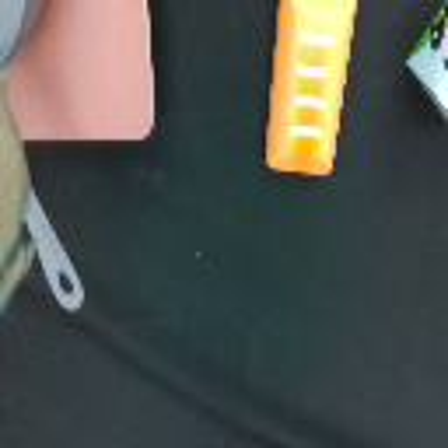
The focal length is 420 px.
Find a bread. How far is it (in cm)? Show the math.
Location: (313, 89)
Edge pixels: (274, 82), (341, 88)
Span in pixels = sqrt((341 - 274)^2 + (88 - 82)^2) = 67 px
Real span ≈ 4.4 cm
Depth = focal length * real span / span in pixels = 420 * 4.4 / 67 = 27.6 cm
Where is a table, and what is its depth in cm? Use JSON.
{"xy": [229, 299], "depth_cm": 36.2}
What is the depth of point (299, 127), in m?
0.294
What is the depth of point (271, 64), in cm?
30.3
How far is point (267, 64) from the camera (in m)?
0.303
